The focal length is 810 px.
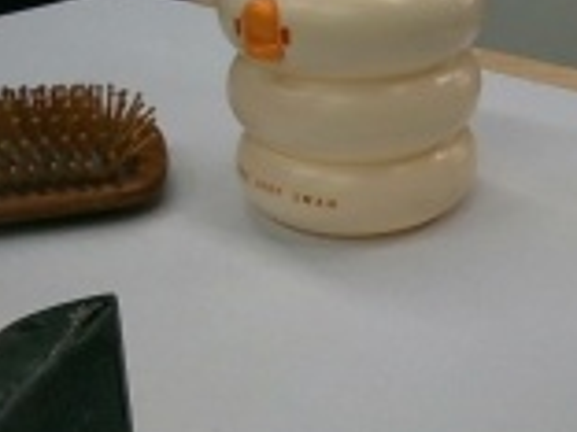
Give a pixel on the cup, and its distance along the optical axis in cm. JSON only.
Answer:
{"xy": [353, 86], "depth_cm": 29.3}

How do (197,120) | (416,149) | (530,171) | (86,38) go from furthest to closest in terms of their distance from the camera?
(86,38), (197,120), (530,171), (416,149)

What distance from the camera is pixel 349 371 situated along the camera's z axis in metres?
0.253

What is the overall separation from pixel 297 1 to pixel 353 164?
62 mm

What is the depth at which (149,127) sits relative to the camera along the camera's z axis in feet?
1.222

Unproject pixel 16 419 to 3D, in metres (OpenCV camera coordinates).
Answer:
(-0.024, 0.018, 0.074)

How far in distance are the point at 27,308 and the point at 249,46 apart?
0.403 feet

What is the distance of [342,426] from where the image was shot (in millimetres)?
231

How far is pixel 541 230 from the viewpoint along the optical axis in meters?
0.321

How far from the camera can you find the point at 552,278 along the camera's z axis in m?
0.289

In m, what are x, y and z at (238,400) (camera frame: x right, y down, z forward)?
(-0.014, 0.056, 0.245)

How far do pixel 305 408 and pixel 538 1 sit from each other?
1442 mm

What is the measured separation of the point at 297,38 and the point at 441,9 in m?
0.053

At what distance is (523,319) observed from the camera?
268 mm

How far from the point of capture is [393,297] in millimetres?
287

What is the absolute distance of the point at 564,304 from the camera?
27.3 cm

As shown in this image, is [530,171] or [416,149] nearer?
[416,149]

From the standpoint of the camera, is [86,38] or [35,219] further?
[86,38]
